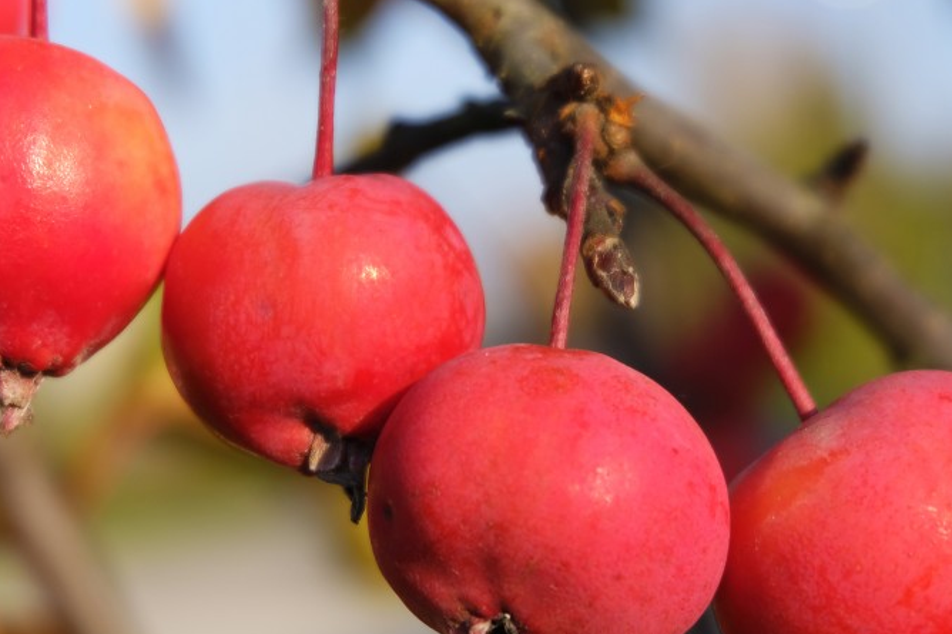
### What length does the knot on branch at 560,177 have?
Maybe 0.017 m.

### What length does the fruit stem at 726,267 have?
Estimated 0.023 m.

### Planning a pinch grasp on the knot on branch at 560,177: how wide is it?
I'd estimate 0.006 m.

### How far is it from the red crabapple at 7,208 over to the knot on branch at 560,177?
roughly 0.040 m

